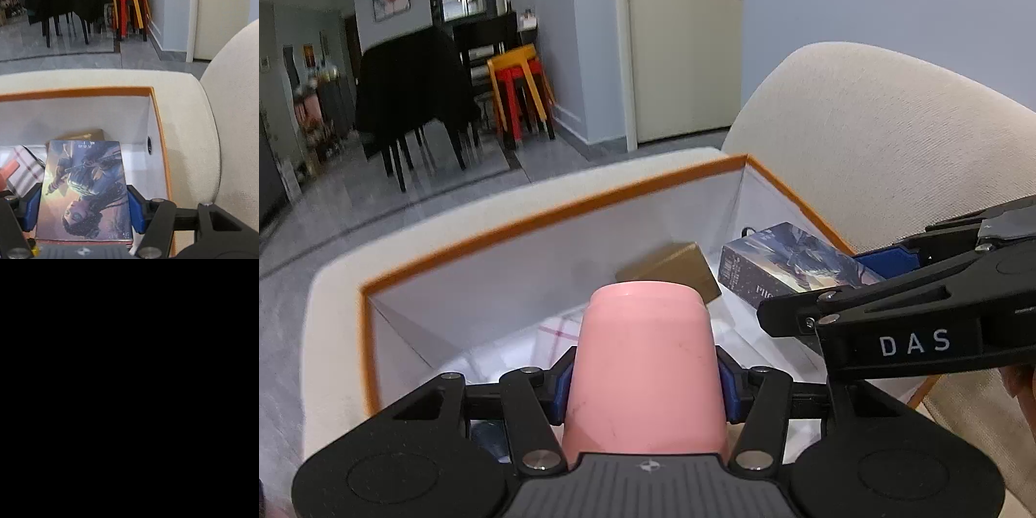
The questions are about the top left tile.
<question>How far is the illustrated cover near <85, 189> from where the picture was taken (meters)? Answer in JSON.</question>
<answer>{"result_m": 0.121}</answer>
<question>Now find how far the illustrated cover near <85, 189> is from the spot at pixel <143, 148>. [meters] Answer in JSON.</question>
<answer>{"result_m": 0.195}</answer>
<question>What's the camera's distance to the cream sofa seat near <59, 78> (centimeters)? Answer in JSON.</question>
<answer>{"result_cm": 42.4}</answer>
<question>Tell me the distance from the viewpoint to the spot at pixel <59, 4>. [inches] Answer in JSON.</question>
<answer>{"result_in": 63.7}</answer>
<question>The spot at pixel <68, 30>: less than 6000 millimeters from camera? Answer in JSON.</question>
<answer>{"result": true}</answer>
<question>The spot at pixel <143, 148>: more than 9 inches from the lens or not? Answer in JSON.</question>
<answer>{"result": true}</answer>
